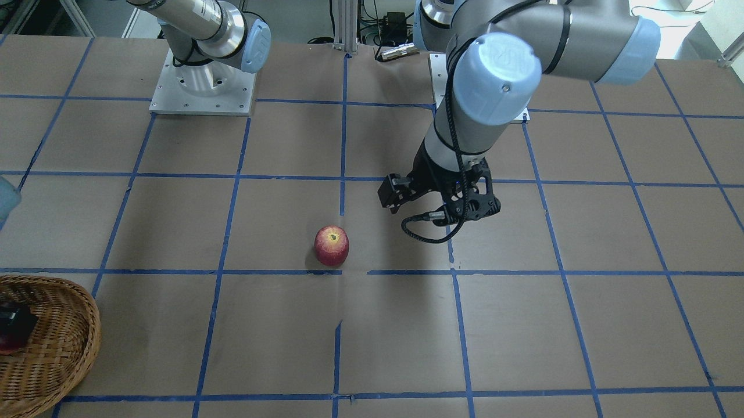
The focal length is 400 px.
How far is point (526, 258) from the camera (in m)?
0.895
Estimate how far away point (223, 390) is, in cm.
73.1
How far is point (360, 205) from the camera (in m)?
0.941
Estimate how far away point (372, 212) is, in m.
0.934
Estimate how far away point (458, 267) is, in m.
0.871
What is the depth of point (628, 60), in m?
0.430
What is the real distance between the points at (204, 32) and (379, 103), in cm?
47.0
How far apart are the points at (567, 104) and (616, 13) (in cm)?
77.6
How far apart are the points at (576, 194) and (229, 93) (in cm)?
92.5
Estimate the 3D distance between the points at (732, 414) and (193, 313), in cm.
103.6
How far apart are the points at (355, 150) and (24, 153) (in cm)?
78.4
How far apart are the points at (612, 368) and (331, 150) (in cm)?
76.2
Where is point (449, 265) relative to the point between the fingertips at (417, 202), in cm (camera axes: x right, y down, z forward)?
9.2, 12.9, 21.2
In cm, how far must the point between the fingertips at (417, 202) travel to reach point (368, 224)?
26.9
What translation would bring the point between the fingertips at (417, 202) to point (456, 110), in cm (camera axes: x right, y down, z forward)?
1.1, -8.7, -25.4
